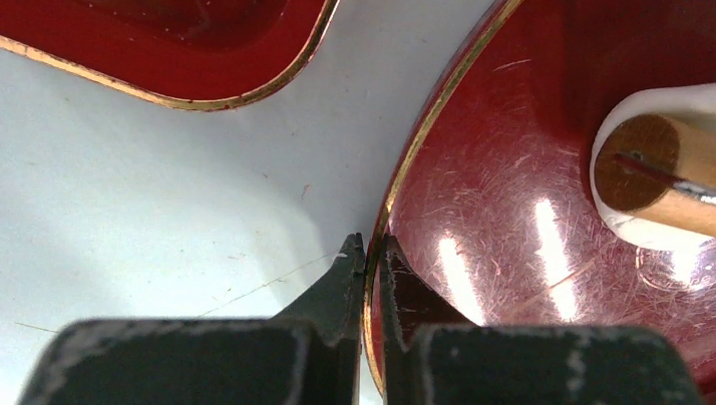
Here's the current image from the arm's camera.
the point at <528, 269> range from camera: 0.170 metres
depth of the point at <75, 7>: 0.102 metres
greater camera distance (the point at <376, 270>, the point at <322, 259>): The point at <322, 259>
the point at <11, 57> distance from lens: 0.111 metres
